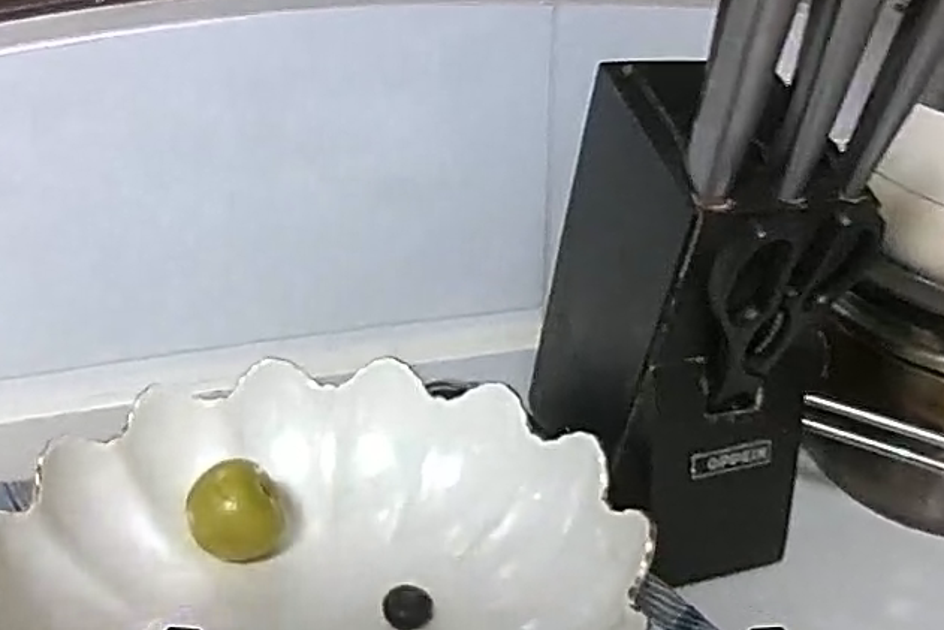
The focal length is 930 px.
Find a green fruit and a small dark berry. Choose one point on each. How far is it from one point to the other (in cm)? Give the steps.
Green fruit: pixel (237, 511), depth: about 41.8 cm
Small dark berry: pixel (409, 608), depth: about 39.7 cm
Offset in the image plane: about 9.1 cm
Depth offset = 41.8 - 39.7 = 2.1 cm
Total distance = sqrt(offset in the image plane^2 + depth offset^2) = sqrt(9.1^2 + 2.1^2) = 9.3 cm
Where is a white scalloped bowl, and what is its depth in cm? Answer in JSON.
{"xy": [461, 440], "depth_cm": 45.9}
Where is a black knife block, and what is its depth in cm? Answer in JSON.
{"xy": [670, 320], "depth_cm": 36.2}
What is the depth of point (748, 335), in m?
0.356
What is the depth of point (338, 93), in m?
0.464
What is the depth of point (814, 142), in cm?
31.3
